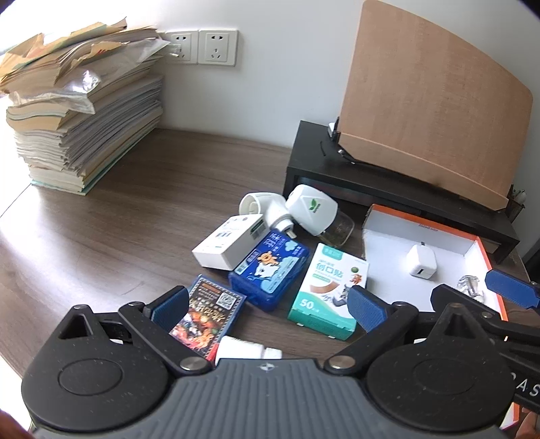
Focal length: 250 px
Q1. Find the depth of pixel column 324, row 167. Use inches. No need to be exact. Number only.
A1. 14

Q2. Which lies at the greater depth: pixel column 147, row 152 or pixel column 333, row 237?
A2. pixel column 147, row 152

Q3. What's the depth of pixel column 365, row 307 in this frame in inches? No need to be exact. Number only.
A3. 5

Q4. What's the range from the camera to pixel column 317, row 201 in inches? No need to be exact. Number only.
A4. 12

